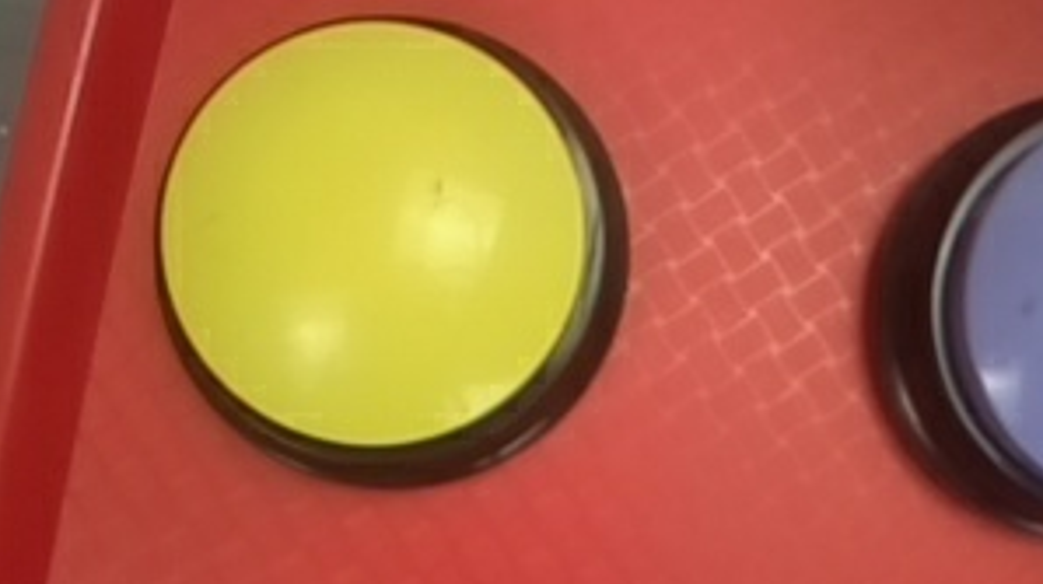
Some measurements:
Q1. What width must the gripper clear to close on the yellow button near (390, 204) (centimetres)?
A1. 7.5 cm

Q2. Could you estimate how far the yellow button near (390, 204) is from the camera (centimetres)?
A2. 18.5 cm

